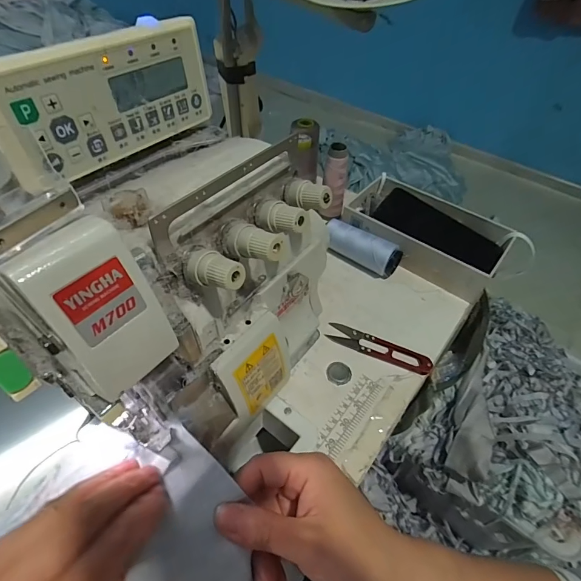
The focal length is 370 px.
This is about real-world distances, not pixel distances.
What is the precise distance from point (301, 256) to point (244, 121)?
38.9 cm

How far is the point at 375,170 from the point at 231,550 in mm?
2009

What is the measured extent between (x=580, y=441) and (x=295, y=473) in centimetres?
75.2

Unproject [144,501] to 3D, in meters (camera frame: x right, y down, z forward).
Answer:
(-0.081, 0.117, 0.205)

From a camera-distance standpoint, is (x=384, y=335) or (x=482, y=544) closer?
(x=384, y=335)

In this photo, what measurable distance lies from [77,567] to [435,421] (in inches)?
29.79

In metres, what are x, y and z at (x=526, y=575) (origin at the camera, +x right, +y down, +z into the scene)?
(0.186, 0.225, 0.294)

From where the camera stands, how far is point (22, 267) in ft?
0.503

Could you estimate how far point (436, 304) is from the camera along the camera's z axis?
0.486 m

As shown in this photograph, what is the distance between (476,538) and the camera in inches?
37.83

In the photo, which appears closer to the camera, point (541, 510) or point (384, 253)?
point (384, 253)

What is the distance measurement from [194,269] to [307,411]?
216 mm

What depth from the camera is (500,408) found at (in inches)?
29.85

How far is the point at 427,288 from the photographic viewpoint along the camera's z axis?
1.624 feet

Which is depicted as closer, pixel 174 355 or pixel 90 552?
pixel 90 552

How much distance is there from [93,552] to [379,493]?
2.700 feet

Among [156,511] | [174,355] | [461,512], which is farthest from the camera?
[461,512]

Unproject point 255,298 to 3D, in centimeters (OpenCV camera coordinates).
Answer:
(-2.9, 0.7, 30.8)

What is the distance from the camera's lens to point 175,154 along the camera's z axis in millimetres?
292

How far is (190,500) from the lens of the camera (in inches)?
8.87

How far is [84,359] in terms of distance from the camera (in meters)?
0.177

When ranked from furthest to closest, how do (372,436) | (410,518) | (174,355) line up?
(410,518) > (372,436) > (174,355)

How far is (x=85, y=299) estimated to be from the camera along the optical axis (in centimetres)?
16.9
